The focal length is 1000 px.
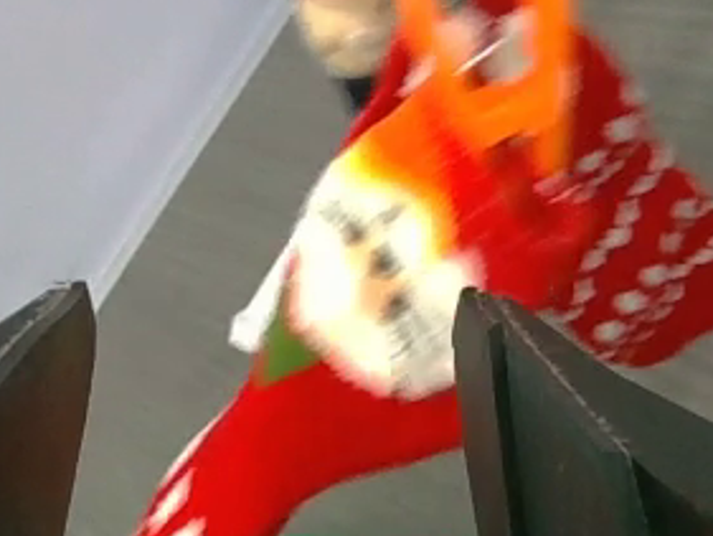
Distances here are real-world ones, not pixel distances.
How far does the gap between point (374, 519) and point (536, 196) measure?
0.370m

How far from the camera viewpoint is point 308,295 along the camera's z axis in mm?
207

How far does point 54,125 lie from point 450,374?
1.901 ft

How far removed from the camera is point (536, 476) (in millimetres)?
116

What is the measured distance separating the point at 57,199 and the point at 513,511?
65.8cm

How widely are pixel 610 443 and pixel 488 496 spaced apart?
0.054m

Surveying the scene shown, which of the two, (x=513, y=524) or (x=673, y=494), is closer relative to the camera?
(x=673, y=494)

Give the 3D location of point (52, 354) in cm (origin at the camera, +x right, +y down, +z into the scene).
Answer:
(-3.8, 1.1, 12.3)

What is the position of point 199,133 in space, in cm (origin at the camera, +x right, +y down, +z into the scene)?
(-12.1, -10.3, 75.0)

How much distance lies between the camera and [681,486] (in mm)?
79

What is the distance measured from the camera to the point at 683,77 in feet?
1.885

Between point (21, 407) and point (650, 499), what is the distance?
0.067m

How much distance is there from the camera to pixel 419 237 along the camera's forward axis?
198 mm

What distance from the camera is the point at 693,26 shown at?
0.589m

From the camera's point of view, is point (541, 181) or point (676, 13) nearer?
point (541, 181)

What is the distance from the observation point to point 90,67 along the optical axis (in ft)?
2.358

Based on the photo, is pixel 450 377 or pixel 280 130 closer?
pixel 450 377

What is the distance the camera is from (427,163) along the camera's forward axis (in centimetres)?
19.9

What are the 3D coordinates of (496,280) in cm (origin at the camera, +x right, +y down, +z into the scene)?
(2.7, 0.2, 19.6)

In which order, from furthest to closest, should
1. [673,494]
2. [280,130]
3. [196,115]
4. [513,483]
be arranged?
[196,115] > [280,130] > [513,483] > [673,494]

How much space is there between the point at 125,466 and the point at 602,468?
577 mm

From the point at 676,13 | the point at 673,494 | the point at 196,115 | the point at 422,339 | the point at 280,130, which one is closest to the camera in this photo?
the point at 673,494

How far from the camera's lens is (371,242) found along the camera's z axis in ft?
0.663
